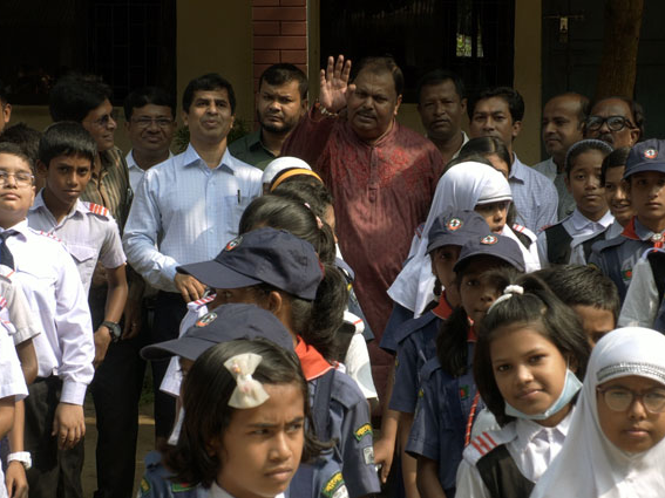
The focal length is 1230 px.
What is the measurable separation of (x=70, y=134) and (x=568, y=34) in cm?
535

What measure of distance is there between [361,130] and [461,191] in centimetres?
91

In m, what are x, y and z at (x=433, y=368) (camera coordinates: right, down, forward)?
(0.30, 0.36, 3.68)

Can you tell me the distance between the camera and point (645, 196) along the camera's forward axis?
4.56 m

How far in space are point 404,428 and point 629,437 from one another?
1.34m

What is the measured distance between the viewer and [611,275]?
4.52 meters

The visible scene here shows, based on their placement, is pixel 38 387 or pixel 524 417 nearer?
pixel 524 417

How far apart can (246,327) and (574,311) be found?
1.11m

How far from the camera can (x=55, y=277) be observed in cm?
463

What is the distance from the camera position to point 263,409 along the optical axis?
2.54 m

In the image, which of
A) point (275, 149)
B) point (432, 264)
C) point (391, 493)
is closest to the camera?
point (432, 264)

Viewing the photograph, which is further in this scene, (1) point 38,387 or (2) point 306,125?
(2) point 306,125

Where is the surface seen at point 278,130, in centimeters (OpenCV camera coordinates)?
(-26, -58, 602)

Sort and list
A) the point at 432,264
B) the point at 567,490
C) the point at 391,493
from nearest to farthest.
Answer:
the point at 567,490, the point at 432,264, the point at 391,493

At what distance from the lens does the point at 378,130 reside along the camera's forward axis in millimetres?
5340

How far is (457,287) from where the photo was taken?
12.3 feet

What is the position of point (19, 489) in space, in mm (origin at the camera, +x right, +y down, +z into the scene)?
(-1054, 810, 4163)

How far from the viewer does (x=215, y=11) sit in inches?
373

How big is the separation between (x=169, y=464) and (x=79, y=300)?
2226 millimetres

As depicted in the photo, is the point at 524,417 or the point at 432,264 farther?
the point at 432,264

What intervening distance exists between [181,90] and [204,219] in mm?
4284

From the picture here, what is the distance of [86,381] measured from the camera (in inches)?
182

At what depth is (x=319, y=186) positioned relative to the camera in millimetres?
4625
